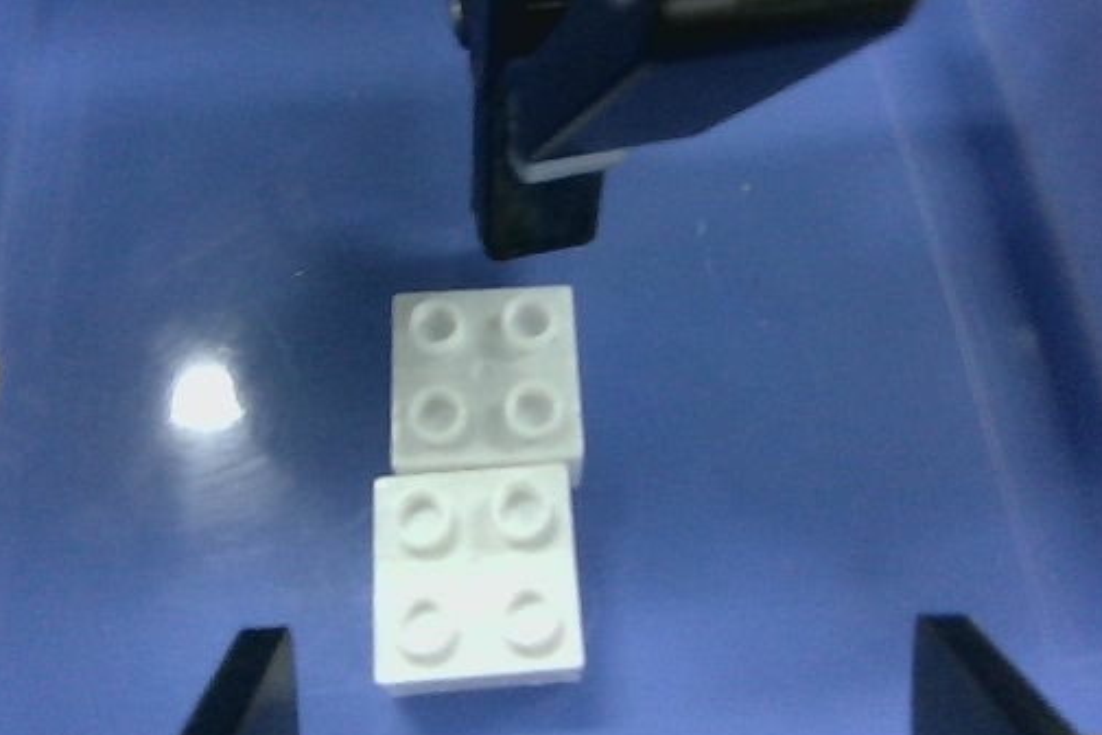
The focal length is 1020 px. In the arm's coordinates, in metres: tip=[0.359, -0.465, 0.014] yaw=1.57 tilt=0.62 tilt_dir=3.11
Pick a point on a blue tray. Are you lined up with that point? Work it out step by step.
Blue tray: pixel (18, 191)
Where the gripper would land if lowered straight down: (593, 660)
Offset right in the picture ≈ -0.117 m
Offset up in the picture ≈ 0.095 m
Picture right, in the arm's axes = (cos(yaw), sin(yaw)) = (cos(1.57), sin(1.57)) = (0.001, 1.000)
Picture up, in the arm's axes = (-sin(yaw), cos(yaw)) = (-1.000, 0.001)
Move = offset right · picture right + offset up · picture up = -0.117 · (0.001, 1.000) + 0.095 · (-1.000, 0.001) = (-0.095, -0.117) m
Target = tip + move = (0.359, -0.465) + (-0.095, -0.117) = (0.264, -0.582) m
Distance to move = √((-0.095)² + (-0.117)²) = 0.151 m
Lined up (within 0.02 m)? 0.151 ≥ 0.02, so no
